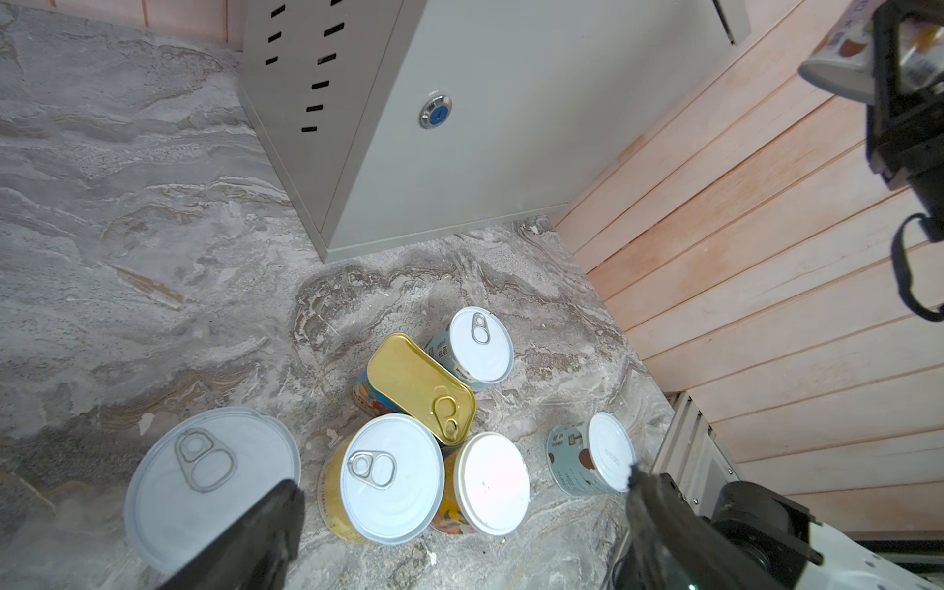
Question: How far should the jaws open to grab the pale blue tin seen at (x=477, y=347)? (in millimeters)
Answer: 75 mm

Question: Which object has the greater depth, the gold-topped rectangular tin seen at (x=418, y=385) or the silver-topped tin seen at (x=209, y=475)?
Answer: the gold-topped rectangular tin

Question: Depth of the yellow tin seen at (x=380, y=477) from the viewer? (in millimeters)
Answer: 221 mm

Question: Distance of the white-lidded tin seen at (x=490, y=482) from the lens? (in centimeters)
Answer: 24.6 cm

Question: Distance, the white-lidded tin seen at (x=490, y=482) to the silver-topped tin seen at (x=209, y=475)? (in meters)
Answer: 0.175 m

